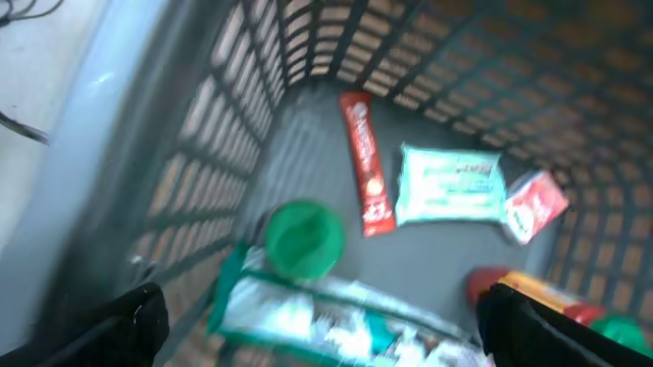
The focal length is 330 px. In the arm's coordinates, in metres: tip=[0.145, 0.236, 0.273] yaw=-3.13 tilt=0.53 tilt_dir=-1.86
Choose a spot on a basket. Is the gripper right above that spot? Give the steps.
Basket: pixel (200, 138)
Going straight down, the gripper lands at: (288, 235)
Error right in the picture ≈ -0.051 m
Error up in the picture ≈ 0.060 m
Picture right, in the arm's axes = (cos(yaw), sin(yaw)) = (cos(-3.13), sin(-3.13)) = (-1.000, -0.012)
Picture up, in the arm's axes = (-sin(yaw), cos(yaw)) = (0.012, -1.000)
Move = error right × picture right + error up × picture up = -0.051 × (-1.000, -0.012) + 0.060 × (0.012, -1.000) = (0.052, -0.059) m
New position = tip + move = (0.145, 0.236) + (0.052, -0.059) = (0.197, 0.177) m
Distance to move = √(0.052² + (-0.059)²) = 0.079 m
Lined up (within 0.02 m)? 0.079 ≥ 0.02, so no
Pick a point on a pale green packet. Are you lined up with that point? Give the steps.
Pale green packet: pixel (452, 184)
Going straight down, the gripper lands at: (288, 235)
Error right in the picture ≈ 0.179 m
Error up in the picture ≈ 0.047 m
Picture right, in the arm's axes = (cos(yaw), sin(yaw)) = (cos(-3.13), sin(-3.13)) = (-1.000, -0.012)
Picture up, in the arm's axes = (-sin(yaw), cos(yaw)) = (0.012, -1.000)
Move = error right × picture right + error up × picture up = 0.179 × (-1.000, -0.012) + 0.047 × (0.012, -1.000) = (-0.178, -0.049) m
New position = tip + move = (0.145, 0.236) + (-0.178, -0.049) = (-0.033, 0.187) m
Distance to move = √((-0.178)² + (-0.049)²) = 0.185 m
Lined up (within 0.02 m)? 0.185 ≥ 0.02, so no
